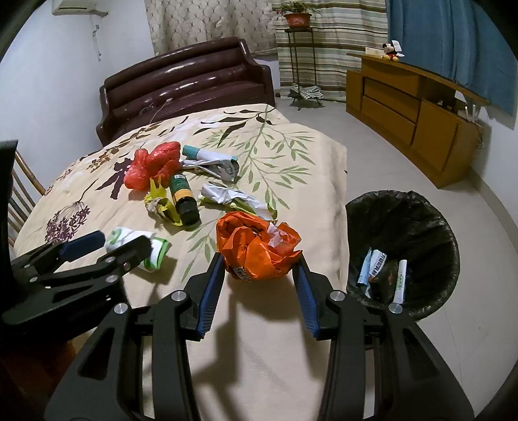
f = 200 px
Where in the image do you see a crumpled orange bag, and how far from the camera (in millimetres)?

(255,245), 106 mm

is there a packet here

Yes.

